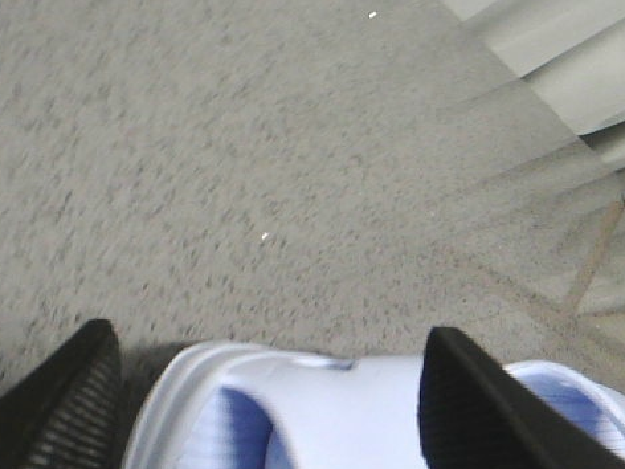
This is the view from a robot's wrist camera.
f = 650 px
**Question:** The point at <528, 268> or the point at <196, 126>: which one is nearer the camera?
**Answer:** the point at <196, 126>

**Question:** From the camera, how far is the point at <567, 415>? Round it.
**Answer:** about 26 centimeters

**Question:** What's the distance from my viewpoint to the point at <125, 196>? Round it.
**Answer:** about 23 centimeters

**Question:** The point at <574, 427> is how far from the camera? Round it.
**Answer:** about 9 centimeters

